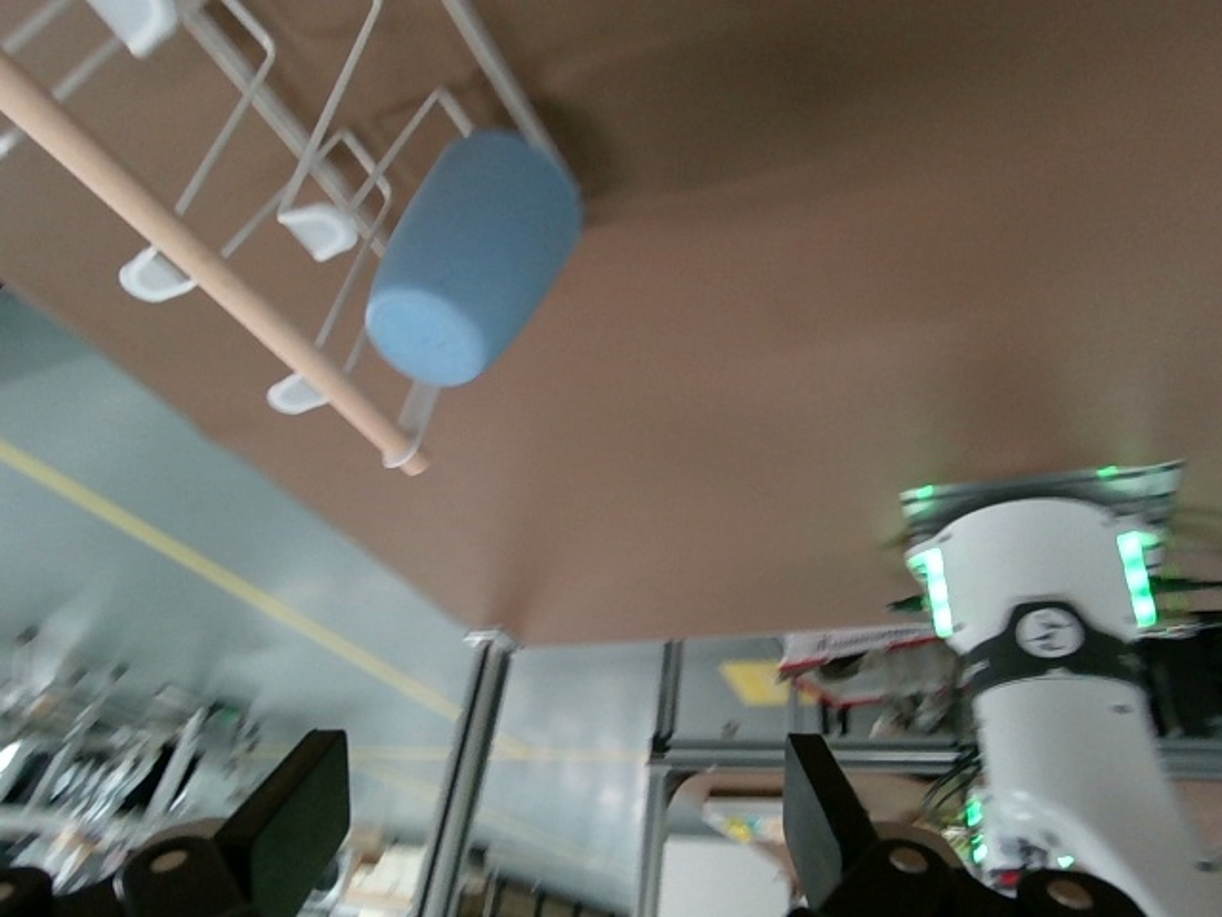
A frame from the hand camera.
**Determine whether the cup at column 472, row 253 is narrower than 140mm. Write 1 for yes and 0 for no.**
1

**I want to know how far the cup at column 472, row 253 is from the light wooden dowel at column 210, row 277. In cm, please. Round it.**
About 10cm.

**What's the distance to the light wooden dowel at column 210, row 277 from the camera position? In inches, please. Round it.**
About 11in.

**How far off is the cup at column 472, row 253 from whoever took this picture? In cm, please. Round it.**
About 30cm.

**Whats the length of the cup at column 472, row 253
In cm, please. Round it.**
About 12cm.

